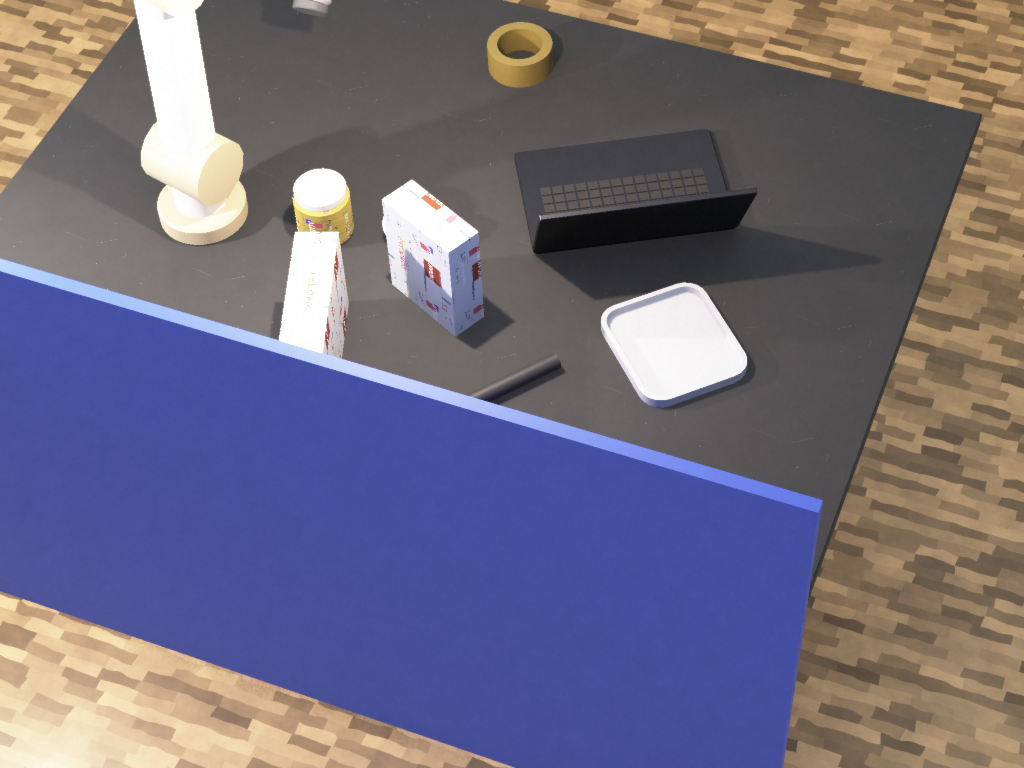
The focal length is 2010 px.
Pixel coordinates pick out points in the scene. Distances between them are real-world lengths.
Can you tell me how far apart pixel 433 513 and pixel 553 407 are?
0.271m

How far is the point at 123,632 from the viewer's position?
3.471 m

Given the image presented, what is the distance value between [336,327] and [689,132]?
0.714 meters

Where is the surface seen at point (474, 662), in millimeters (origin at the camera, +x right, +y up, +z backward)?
(-57, -425, -3068)

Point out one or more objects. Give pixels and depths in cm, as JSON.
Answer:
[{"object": "tray", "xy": [673, 344], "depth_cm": 300.3}]

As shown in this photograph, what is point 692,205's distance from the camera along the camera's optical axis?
2.968 metres

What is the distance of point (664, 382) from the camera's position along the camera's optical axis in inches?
116.48

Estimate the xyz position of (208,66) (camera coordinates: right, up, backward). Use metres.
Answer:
(-0.518, 0.542, -3.428)

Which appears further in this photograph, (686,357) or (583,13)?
(583,13)

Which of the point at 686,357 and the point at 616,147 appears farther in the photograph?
the point at 616,147

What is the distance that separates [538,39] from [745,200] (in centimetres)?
59.1

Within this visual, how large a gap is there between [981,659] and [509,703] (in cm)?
83.6

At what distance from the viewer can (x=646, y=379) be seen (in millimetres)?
2963

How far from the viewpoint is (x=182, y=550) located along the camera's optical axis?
3157 millimetres

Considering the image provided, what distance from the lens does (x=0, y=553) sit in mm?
3420

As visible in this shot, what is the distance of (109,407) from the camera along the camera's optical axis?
290.8 cm

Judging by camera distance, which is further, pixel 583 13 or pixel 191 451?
pixel 583 13

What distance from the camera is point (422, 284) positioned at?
3.015 metres
